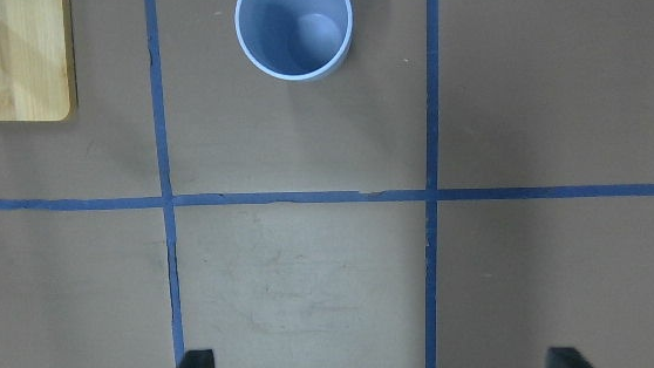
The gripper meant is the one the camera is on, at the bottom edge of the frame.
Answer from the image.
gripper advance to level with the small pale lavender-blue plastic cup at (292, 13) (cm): 33.5
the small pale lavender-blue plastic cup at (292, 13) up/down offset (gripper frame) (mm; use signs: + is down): -150
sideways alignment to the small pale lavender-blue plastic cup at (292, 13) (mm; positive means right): -59
